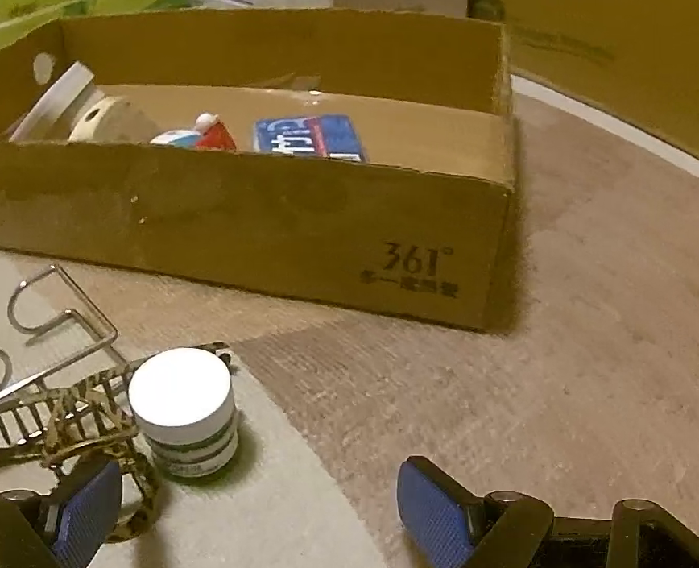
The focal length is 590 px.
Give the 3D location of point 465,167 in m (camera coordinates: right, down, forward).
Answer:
(0.066, -0.066, 0.332)

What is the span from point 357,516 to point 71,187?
0.566ft

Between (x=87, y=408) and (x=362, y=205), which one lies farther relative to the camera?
(x=362, y=205)

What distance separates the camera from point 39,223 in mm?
250

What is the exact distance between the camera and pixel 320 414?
0.203 m

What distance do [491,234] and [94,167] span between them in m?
0.153

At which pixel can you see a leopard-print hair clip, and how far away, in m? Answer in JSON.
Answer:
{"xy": [68, 426], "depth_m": 0.170}

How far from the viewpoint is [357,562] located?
16.1 centimetres

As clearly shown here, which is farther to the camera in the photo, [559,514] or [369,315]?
[369,315]

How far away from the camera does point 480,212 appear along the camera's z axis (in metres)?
0.201

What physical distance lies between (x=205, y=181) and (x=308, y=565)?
137 millimetres

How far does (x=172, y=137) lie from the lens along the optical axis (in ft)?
0.849

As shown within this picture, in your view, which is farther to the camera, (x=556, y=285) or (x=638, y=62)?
(x=638, y=62)

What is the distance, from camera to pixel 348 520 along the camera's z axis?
0.563ft

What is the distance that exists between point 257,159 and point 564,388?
138 mm

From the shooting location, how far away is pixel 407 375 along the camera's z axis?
0.711 feet

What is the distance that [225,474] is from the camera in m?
0.182

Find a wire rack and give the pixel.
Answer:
[44,321]

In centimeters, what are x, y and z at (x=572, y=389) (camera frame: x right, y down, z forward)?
(8.5, 3.8, 21.3)

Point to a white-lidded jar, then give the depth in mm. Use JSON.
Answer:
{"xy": [185, 410], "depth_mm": 162}
